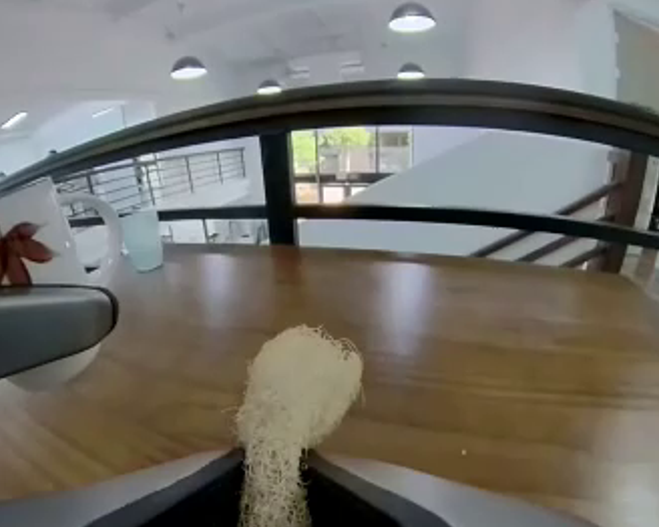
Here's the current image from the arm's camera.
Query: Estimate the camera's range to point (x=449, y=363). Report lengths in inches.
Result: It's 11in away.
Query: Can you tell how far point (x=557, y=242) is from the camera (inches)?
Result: Maybe 67in.
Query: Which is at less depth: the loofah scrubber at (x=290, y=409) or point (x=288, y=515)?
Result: Going with point (x=288, y=515).
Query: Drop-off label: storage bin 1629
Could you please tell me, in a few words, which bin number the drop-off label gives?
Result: Storage bin 1629
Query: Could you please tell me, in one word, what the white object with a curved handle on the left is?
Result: Mug
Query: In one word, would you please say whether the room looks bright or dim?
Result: Bright
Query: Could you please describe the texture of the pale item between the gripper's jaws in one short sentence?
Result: It has a rough, fibrous texture with fine, tangled strands.
